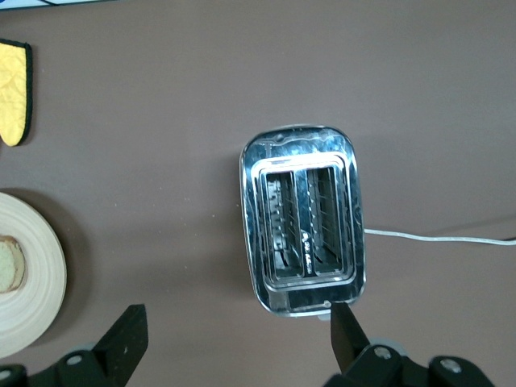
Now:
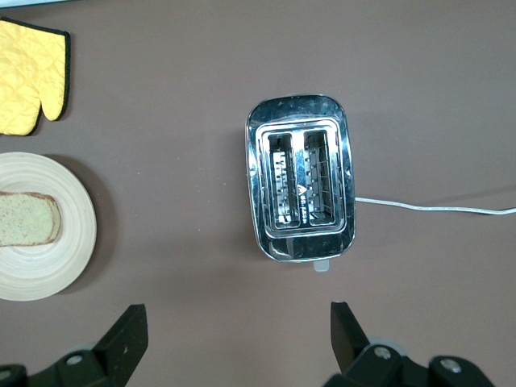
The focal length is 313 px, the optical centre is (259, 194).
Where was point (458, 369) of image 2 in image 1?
on the gripper
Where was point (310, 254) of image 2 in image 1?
[315, 306]
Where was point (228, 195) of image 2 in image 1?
[217, 228]
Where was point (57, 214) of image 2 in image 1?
[20, 258]
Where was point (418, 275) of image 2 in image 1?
[424, 309]
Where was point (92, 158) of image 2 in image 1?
[60, 188]
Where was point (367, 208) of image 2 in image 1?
[369, 239]
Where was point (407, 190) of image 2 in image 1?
[411, 219]
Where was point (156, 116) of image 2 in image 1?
[135, 141]
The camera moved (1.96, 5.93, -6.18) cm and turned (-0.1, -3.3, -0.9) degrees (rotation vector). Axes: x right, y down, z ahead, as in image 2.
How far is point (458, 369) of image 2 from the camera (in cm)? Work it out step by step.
Match in image 1: it moves with the camera, so can't triangulate
Depth ≈ 9.2 cm
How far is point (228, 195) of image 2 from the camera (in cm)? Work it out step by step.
Match in image 1: (217, 228)
Lens distortion: small
With the camera's turn undone = (217, 228) rotated by (0.1, 3.3, 0.9) degrees = (235, 227)
Parallax in y = 227 − 195 = 32 px
Pixels from centre = 227 − 194 = 33 px
Depth = (focal length × move down − pixels from centre × move ahead) ÷ parallax = (313 × 5.93 − 33 × (-6.18)) ÷ 32 = (1856.09 − (-203.94)) ÷ 32 = 2060.03 ÷ 32 = 64.4 cm
